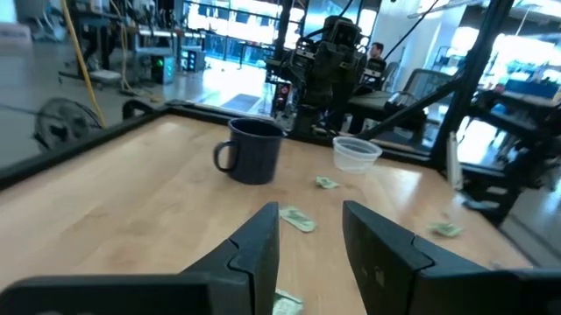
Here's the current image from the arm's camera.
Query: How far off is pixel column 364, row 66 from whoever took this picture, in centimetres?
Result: 55.8 centimetres, roughly.
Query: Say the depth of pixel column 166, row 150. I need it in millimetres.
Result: Looks like 553 millimetres.
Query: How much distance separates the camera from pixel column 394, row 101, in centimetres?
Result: It's 108.1 centimetres away.
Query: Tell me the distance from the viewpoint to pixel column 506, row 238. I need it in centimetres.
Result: About 47.8 centimetres.
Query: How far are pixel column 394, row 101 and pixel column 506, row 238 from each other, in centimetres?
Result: Straight line: 70.3 centimetres.
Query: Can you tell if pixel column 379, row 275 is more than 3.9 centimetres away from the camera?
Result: yes
